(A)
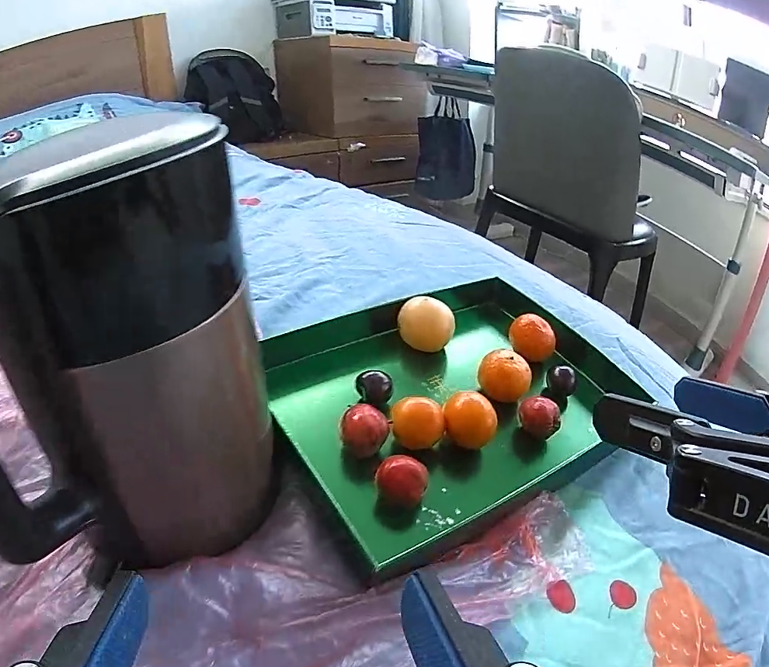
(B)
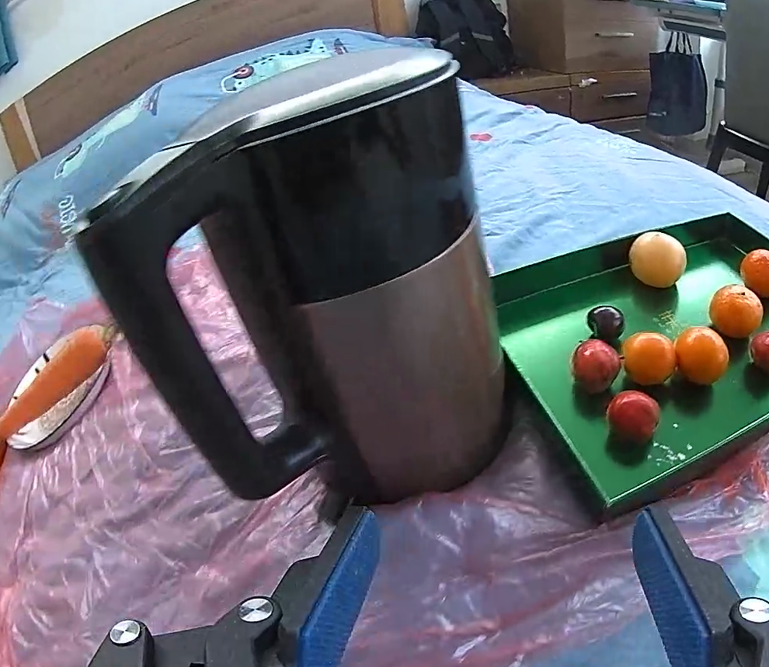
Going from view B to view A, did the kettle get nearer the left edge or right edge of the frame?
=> Left edge
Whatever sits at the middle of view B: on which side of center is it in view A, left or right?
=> Left
